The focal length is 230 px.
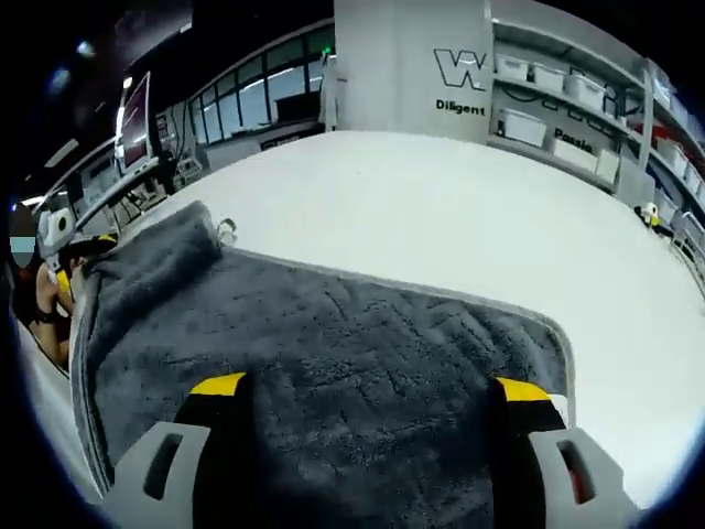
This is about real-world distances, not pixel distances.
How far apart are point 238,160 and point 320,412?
2560mm

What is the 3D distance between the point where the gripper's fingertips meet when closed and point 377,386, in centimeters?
2.4

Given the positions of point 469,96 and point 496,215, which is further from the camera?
point 469,96

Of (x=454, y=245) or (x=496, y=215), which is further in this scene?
(x=496, y=215)

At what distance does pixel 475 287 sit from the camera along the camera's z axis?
176 mm

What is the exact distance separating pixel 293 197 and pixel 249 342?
262mm

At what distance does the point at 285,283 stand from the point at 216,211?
0.922 feet

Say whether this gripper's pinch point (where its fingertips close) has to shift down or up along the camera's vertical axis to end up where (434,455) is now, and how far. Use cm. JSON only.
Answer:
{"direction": "down", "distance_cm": 2.1}

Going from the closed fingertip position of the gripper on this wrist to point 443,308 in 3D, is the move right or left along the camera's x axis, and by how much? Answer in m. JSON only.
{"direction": "right", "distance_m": 0.038}

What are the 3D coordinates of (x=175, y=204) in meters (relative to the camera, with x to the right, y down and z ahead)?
(-0.462, -0.171, 0.412)

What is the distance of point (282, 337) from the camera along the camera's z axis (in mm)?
127

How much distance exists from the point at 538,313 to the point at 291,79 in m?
4.402

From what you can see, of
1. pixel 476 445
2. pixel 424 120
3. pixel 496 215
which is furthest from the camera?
pixel 424 120

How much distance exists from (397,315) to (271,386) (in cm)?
8.2

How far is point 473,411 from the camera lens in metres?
0.088

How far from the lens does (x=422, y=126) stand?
2.121 meters

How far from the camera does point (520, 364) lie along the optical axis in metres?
0.104

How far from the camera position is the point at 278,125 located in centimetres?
197.5

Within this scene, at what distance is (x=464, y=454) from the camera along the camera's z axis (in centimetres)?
7.0

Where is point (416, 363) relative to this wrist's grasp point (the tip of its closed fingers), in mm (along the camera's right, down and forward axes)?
(16, -9, -14)

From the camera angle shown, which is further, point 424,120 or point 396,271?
point 424,120

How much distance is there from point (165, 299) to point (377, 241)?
216 mm

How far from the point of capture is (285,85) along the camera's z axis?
2.835 metres

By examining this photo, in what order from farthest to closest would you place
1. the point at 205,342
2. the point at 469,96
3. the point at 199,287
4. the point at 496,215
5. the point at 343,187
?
1. the point at 469,96
2. the point at 343,187
3. the point at 496,215
4. the point at 199,287
5. the point at 205,342

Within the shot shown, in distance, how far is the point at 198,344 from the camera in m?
0.119

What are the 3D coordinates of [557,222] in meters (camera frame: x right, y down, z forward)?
(0.306, -0.083, 0.268)

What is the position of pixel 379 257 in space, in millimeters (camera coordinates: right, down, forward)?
(13, -15, 209)
